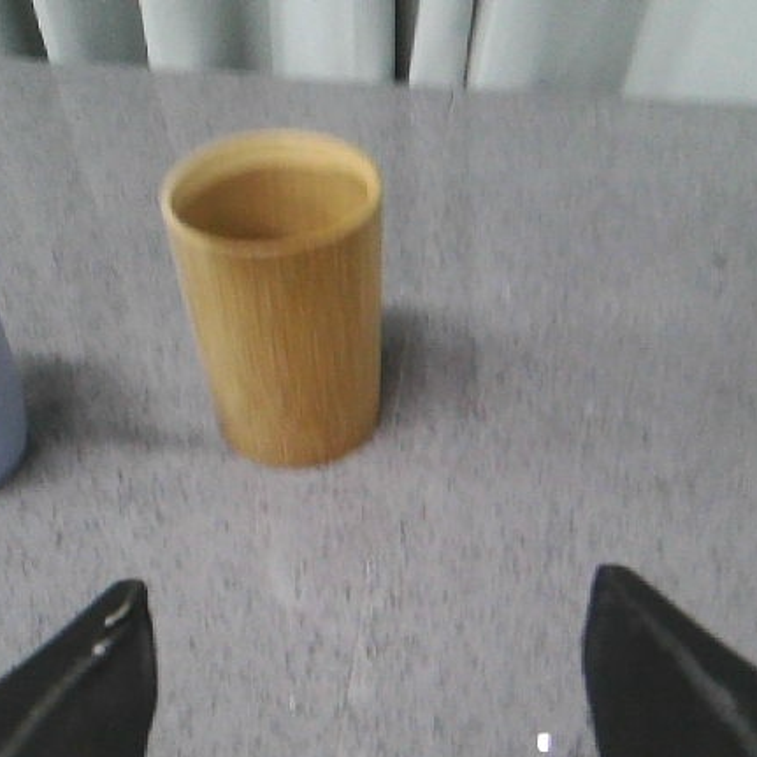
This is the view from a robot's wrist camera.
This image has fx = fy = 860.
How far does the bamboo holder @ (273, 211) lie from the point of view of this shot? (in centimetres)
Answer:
36.2 cm from the camera.
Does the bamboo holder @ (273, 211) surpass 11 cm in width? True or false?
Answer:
False
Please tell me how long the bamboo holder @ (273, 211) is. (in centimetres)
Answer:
14.2 cm.
